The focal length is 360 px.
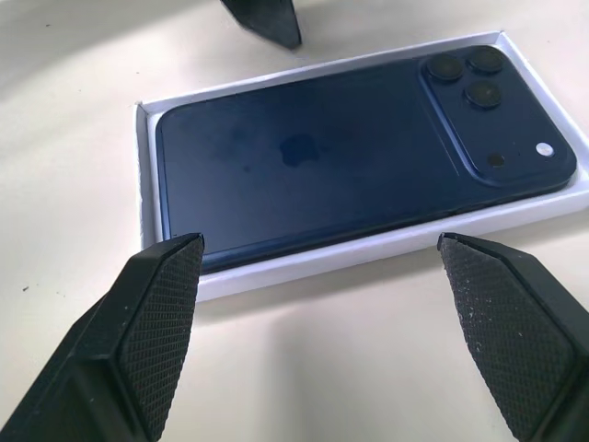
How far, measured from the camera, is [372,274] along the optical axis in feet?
0.447

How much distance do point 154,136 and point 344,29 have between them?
0.401ft

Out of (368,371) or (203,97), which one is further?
(203,97)

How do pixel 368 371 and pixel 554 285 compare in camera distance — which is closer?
pixel 554 285

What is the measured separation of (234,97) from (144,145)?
4.6 centimetres

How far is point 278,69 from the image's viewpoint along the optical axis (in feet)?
0.635

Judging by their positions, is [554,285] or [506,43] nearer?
[554,285]

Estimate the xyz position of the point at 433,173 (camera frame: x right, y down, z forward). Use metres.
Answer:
(0.055, -0.018, 0.139)

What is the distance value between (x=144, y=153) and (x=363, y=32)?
137mm

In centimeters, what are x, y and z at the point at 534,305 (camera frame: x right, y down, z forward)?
(4.3, 1.5, 6.3)

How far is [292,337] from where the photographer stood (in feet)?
0.429

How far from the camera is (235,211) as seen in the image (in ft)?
0.449

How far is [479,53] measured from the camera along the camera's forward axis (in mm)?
162

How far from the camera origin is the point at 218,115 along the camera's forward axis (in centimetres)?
16.4

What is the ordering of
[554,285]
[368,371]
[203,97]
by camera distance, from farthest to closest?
[203,97] > [368,371] > [554,285]

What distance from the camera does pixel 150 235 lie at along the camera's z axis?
134 mm

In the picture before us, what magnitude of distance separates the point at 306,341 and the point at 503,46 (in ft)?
0.562

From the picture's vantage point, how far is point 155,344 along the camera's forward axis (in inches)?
2.59

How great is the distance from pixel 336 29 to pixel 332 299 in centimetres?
15.4

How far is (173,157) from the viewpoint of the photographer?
14.8cm

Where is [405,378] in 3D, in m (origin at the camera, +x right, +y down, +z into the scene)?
(0.038, 0.052, 0.118)

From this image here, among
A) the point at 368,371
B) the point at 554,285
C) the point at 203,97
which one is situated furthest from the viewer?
the point at 203,97
